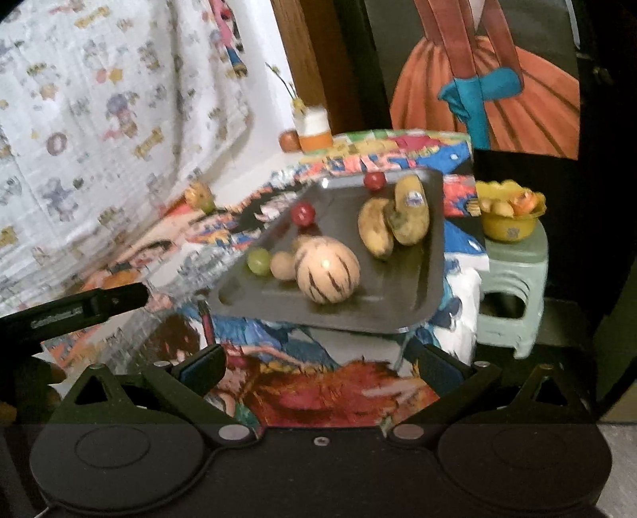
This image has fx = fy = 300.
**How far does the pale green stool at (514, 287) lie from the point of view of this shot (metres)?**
0.64 m.

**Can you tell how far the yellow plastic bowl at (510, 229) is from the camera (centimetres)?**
I'd estimate 58 cm.

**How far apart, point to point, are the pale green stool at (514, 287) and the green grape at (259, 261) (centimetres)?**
Estimated: 65 cm.

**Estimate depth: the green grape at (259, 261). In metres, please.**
Close to 0.28 m.

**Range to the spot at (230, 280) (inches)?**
It's 11 in away.

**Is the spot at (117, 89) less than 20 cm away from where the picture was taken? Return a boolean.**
False

